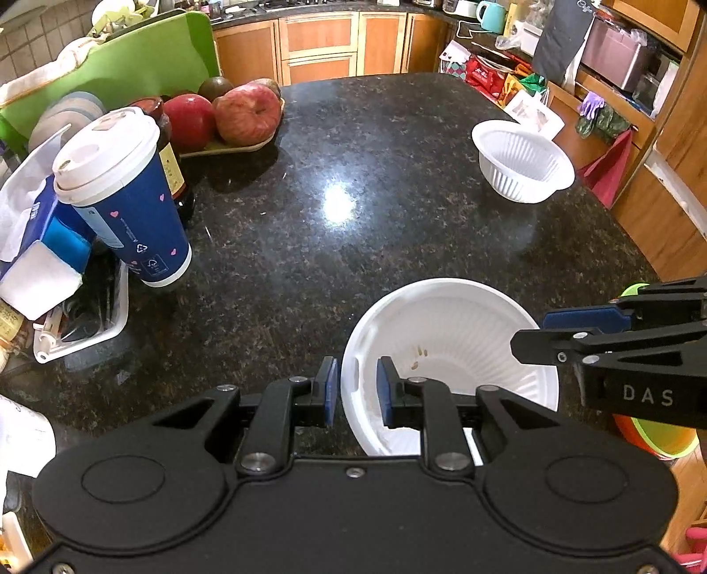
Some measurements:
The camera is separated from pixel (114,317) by 23.1 cm.
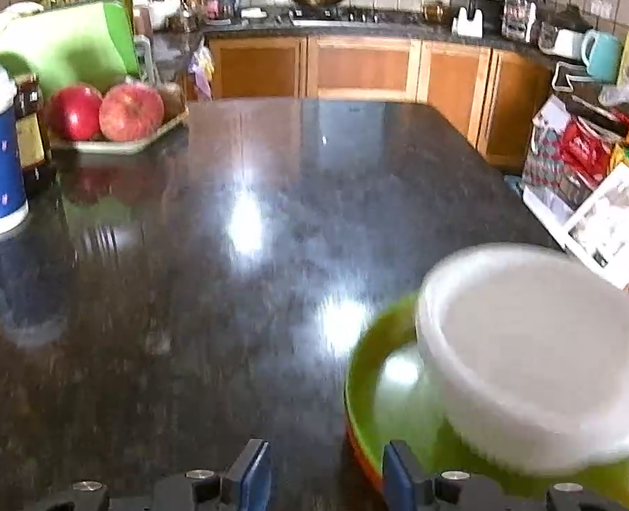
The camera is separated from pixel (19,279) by 39.5 cm.
